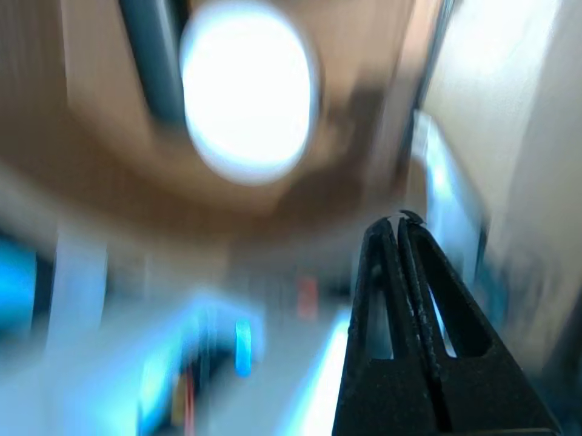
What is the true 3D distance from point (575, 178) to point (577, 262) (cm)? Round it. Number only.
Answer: 19
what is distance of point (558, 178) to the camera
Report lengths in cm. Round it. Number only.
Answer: 68
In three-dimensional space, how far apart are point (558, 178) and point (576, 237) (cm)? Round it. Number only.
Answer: 14
